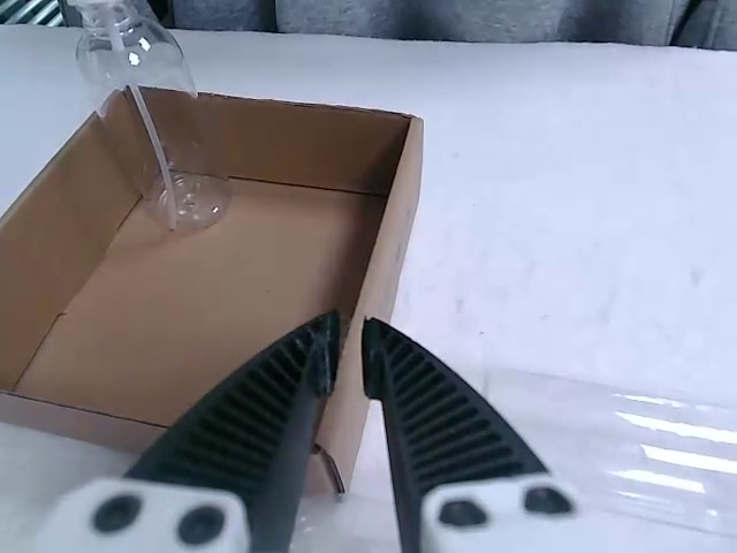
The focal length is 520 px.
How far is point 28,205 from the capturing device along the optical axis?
23.1 cm

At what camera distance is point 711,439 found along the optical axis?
216 millimetres

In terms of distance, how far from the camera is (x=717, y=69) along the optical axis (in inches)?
15.41

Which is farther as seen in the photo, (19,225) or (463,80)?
(463,80)

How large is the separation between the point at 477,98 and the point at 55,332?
310 millimetres

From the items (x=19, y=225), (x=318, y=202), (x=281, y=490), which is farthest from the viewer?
(x=318, y=202)

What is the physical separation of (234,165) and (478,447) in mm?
257

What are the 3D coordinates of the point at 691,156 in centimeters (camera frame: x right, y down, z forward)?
(20.4, -7.9, 34.0)

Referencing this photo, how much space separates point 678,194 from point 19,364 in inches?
14.57

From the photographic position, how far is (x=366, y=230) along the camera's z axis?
294 millimetres

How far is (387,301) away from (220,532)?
16.3 centimetres

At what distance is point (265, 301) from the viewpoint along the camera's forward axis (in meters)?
0.268

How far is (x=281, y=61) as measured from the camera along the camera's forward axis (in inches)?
16.64

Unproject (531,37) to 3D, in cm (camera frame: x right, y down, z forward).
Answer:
(12.0, -18.7, 40.8)

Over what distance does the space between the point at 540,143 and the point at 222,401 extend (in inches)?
12.17

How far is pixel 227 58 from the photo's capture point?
1.409 ft

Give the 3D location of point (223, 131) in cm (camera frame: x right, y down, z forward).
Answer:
(-8.5, -8.0, 28.6)

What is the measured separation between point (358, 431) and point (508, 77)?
0.312 meters

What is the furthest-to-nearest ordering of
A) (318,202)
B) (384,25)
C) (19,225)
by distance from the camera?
(384,25), (318,202), (19,225)

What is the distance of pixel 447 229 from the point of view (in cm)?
30.0

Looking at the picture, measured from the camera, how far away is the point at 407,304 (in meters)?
0.263

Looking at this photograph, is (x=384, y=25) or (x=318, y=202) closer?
(x=318, y=202)

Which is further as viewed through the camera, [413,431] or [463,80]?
[463,80]
